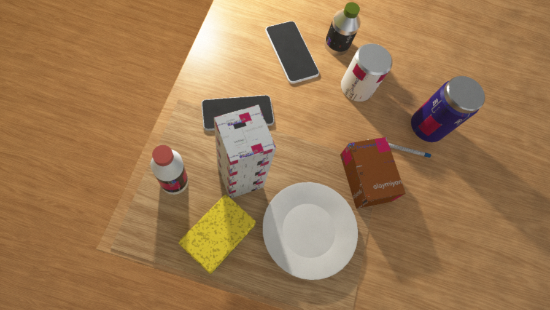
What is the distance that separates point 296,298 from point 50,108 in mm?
1339

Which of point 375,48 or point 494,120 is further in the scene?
point 494,120

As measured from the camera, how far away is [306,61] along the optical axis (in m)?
0.822

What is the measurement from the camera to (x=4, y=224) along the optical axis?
1.324m

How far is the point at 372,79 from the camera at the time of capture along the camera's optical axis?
0.725 m

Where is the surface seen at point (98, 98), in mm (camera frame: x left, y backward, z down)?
(728, -1540, -234)

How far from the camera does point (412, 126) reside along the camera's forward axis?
2.606ft

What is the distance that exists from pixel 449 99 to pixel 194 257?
1.717ft

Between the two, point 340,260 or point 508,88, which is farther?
point 508,88

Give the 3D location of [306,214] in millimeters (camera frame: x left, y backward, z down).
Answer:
(-59, -700, 111)

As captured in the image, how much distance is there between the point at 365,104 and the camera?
0.810 metres

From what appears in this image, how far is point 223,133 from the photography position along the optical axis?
525mm

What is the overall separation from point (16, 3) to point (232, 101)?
1495 mm

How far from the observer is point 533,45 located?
0.930m

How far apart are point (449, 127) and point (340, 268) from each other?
0.342 m

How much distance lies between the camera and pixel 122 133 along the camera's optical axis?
1.498 m

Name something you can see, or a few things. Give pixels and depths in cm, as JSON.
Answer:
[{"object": "box", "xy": [371, 172], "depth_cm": 68.3}, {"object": "jar", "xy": [448, 108], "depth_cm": 68.0}, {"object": "phone", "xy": [291, 52], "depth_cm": 82.6}, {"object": "can", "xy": [366, 72], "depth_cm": 71.1}]

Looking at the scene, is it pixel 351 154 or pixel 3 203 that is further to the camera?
pixel 3 203
